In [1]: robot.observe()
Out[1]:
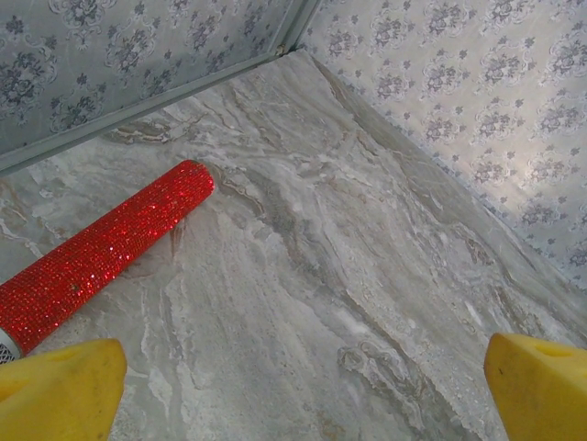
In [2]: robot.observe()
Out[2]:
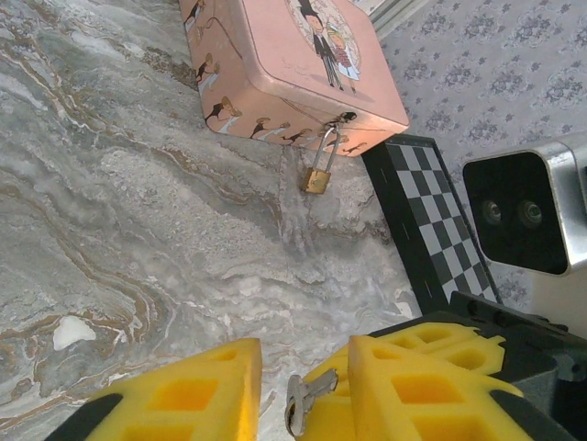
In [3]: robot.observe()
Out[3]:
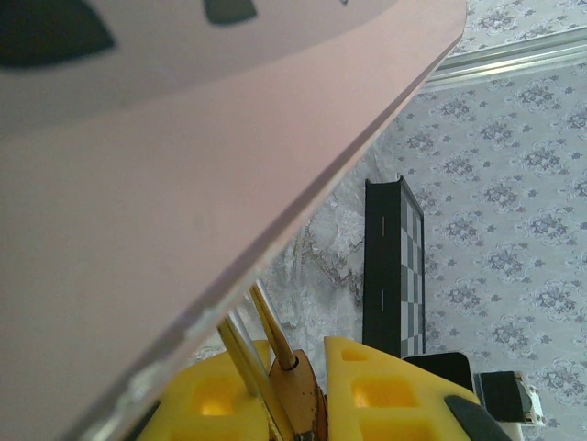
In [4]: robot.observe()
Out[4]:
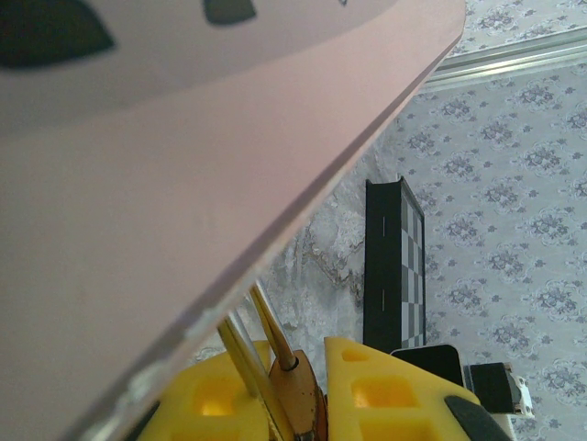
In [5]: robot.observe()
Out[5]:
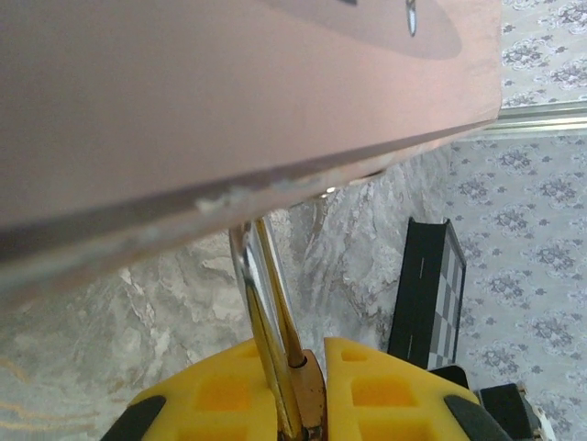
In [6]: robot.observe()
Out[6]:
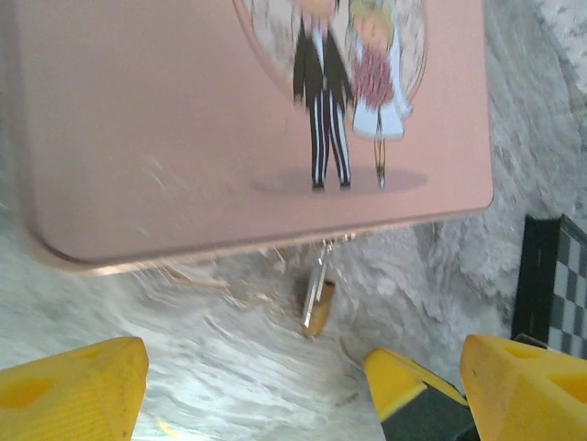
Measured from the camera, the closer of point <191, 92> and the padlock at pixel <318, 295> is point <191, 92>.
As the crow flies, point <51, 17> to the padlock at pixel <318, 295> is 19.7 centimetres.
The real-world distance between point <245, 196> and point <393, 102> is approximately 9.2 centimetres.
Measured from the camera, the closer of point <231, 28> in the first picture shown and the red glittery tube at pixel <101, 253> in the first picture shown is the red glittery tube at pixel <101, 253> in the first picture shown.
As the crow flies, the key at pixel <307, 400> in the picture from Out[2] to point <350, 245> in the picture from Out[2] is 32.6 centimetres.
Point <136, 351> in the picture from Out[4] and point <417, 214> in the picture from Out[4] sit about 49.7 centimetres from each other.
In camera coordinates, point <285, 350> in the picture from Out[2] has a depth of 30.6 centimetres.
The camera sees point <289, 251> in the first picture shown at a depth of 36.5 centimetres.
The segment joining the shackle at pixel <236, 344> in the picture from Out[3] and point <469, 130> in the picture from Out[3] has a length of 70.2 centimetres.
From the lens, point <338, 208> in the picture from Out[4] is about 33.3 centimetres away.
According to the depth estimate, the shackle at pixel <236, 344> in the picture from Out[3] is 6.2 centimetres from the camera.
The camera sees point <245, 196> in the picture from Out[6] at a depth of 12.4 centimetres.
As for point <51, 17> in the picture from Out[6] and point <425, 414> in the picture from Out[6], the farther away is point <425, 414> in the picture from Out[6].
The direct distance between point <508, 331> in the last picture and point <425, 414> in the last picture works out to 29.7 centimetres.
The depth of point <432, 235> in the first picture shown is 50.3 centimetres.
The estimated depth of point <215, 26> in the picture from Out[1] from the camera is 46.5 centimetres.
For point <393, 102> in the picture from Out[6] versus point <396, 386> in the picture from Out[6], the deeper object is point <396, 386> in the picture from Out[6].
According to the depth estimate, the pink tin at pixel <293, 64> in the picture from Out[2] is 31.1 centimetres from the camera.
